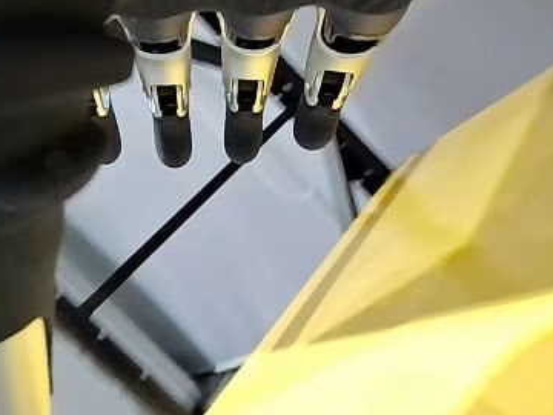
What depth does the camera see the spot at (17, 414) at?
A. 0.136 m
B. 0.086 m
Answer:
B
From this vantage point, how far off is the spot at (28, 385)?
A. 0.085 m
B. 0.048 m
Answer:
A
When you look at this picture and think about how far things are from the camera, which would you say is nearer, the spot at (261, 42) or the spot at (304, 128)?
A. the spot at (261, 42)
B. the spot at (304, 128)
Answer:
A
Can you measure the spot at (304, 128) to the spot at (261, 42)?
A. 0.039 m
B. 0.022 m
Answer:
A
